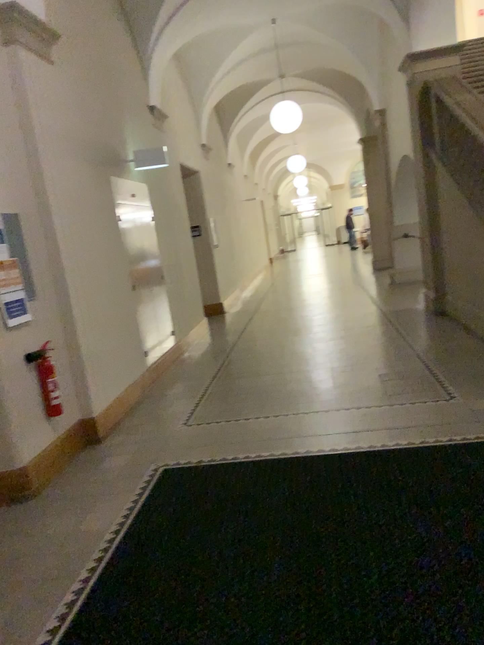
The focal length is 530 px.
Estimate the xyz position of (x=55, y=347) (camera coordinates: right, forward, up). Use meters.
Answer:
(-1.40, 4.02, -0.24)

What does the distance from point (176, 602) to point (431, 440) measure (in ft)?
6.17

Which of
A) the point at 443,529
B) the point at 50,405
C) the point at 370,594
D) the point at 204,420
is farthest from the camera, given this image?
the point at 204,420

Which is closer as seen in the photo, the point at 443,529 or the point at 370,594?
the point at 370,594

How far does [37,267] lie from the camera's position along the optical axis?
3906 mm

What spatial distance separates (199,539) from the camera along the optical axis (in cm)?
263

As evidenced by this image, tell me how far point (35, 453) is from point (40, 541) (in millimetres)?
892

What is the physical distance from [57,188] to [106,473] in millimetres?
2211

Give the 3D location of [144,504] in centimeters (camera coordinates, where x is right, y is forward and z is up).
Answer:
(-56, 306, -108)

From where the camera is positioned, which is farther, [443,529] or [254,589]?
[443,529]

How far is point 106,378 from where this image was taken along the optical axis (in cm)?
465

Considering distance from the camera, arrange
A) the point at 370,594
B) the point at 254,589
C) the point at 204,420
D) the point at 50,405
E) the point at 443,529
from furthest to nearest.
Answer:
the point at 204,420 → the point at 50,405 → the point at 443,529 → the point at 254,589 → the point at 370,594

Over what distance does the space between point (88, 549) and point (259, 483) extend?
39.3 inches

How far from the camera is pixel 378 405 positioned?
13.3 feet

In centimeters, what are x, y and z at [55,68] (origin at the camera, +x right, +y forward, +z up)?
(-150, 434, 201)

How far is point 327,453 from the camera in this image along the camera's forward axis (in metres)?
3.38

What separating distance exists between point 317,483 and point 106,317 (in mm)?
2623

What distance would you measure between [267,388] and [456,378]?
1.62m

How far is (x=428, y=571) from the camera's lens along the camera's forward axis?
7.05ft

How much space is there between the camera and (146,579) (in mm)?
2363

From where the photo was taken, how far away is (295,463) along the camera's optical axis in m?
3.31

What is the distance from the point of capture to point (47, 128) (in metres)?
4.13
